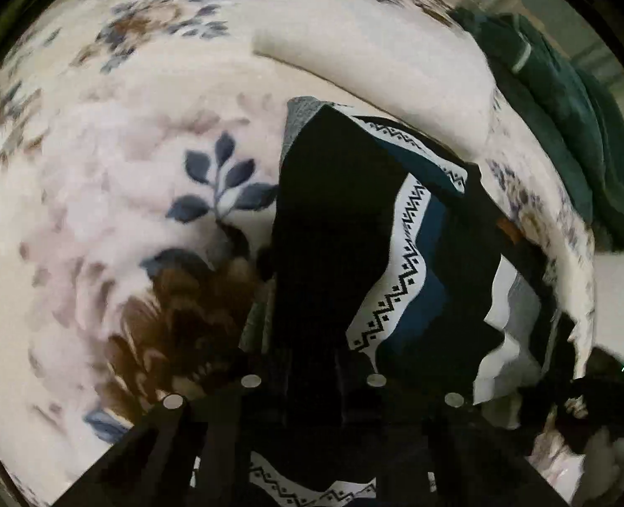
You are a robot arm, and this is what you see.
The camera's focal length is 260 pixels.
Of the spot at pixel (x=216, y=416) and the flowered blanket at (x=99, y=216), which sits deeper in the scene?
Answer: The flowered blanket at (x=99, y=216) lies farther out.
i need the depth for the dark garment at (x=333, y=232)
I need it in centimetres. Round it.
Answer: 13 centimetres.
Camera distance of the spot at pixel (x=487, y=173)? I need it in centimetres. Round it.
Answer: It's 21 centimetres away.
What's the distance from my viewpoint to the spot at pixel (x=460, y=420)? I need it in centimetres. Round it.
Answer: It's 5 centimetres away.
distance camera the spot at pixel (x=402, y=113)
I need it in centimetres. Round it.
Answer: Estimated at 18 centimetres.
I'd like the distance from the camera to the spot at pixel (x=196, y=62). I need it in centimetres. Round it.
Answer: 15 centimetres.
